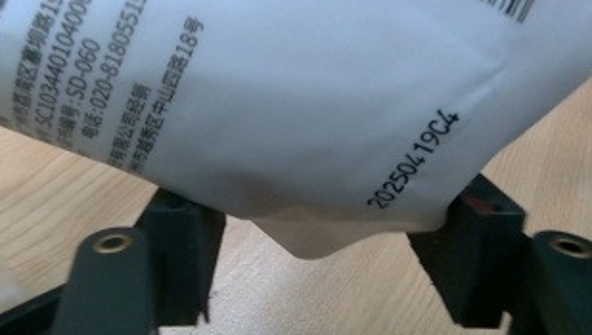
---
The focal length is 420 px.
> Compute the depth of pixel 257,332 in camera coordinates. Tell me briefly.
15.2 centimeters, roughly.
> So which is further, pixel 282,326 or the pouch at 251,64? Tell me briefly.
Pixel 282,326 is further away.
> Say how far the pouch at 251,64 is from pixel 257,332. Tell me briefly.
Straight line: 11.8 centimeters.
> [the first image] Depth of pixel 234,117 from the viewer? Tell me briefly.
I'd estimate 6.7 centimeters.
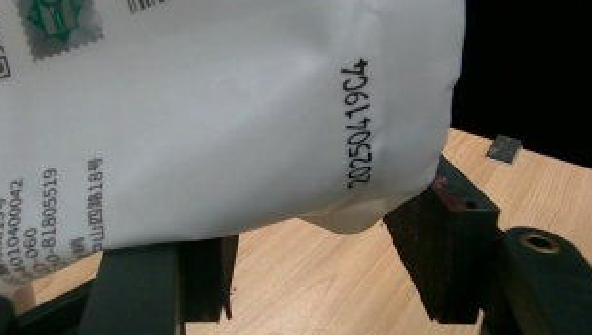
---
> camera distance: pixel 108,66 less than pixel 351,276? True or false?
true
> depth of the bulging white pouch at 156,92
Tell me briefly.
It's 6.0 centimeters away.
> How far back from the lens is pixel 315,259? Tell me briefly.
Maybe 25.6 centimeters.
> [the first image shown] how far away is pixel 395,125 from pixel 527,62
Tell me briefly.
About 2.2 centimeters apart.
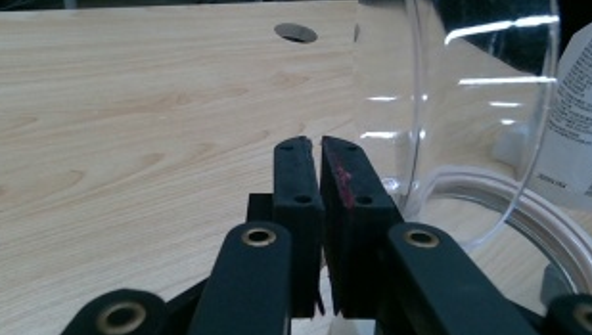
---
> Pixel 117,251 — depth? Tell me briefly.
Somewhere near 21.5 centimeters.
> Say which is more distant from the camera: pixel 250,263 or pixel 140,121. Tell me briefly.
The farther one is pixel 140,121.
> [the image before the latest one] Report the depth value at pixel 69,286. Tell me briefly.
I'd estimate 23.0 centimeters.
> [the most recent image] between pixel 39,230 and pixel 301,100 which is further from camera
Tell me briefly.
Pixel 301,100 is further away.
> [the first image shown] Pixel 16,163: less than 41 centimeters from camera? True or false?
true
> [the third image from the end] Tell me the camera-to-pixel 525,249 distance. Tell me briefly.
Around 7.0 centimeters.
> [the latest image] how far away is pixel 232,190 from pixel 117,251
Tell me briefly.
That's roughly 7.9 centimeters.
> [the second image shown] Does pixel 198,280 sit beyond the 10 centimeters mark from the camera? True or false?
false
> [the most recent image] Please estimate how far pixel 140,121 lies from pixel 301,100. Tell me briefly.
About 13.7 centimeters.
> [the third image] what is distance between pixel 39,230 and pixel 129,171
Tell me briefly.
That's roughly 6.2 centimeters.
